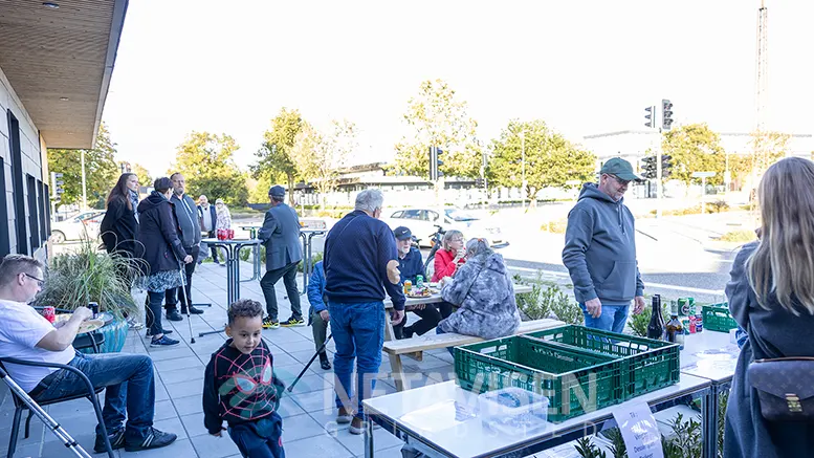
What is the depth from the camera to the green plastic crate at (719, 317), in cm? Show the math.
Edges: (702, 323), (736, 323)
Real size across the view ≈ 23.3 cm
Size in the image = 736 - 702 = 34 px
Focal length ≈ 590 px
Depth = focal length × real size / size in the image = 590 × 23.3 / 34 = 404.3 cm
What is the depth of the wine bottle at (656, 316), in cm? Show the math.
Edges: (657, 294), (654, 339)
Real size across the view ≈ 29.9 cm
Size in the image = √((657 - 654)² + (339 - 294)²) = 45 px
Depth = focal length × real size / size in the image = 590 × 29.9 / 45 = 392.0 cm
